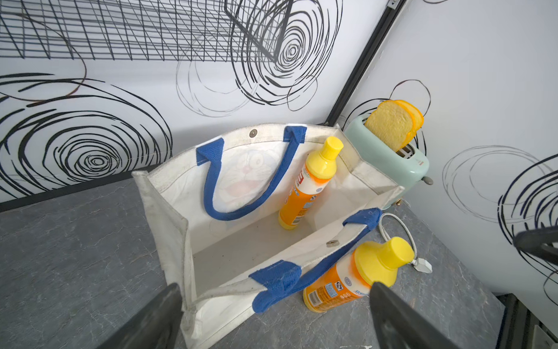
1. depth check: point (176, 189) vs point (222, 98), which is farther
[1] point (222, 98)
[2] point (176, 189)
[1]
2. how far is it point (222, 98) to point (296, 72)
[1] 22.7cm
[2] 205.9cm
[3] 98.8cm
[4] 47.4cm
[1]
3. Which lies at a shorter distance from the camera: point (206, 250) or point (296, 72)?
[1] point (296, 72)
[2] point (206, 250)
[2]
4. From the viewpoint of this shot, is point (277, 164) under 20cm away?
[1] No
[2] Yes
[1]
5. the camera and point (52, 91) less than 10cm apart?
[1] No
[2] Yes
[1]
6. How far is point (93, 251) from me, looking through this camera?
[1] 22.5cm
[2] 33.3cm
[2]
